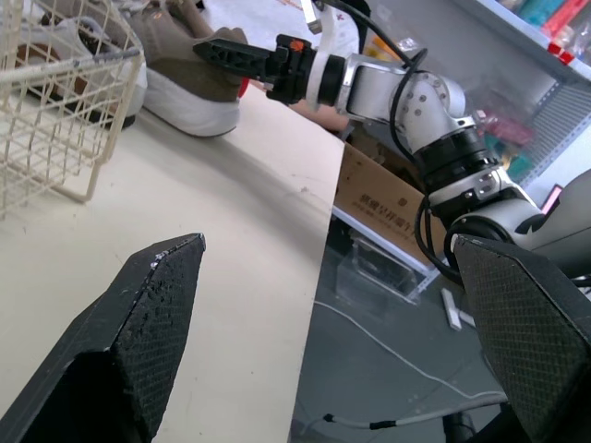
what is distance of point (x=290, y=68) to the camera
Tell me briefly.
Estimated at 13.8 in.
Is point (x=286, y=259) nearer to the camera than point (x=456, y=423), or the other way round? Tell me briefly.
point (x=286, y=259)
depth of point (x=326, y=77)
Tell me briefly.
Approximately 14.0 in.
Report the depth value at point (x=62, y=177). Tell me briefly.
Close to 9.7 in.
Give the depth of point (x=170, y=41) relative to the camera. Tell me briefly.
Close to 13.9 in.
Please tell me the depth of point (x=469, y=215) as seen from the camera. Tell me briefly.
Point (x=469, y=215) sits about 12.2 in away.
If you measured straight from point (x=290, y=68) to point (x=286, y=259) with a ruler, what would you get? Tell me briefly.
Approximately 7.3 in.
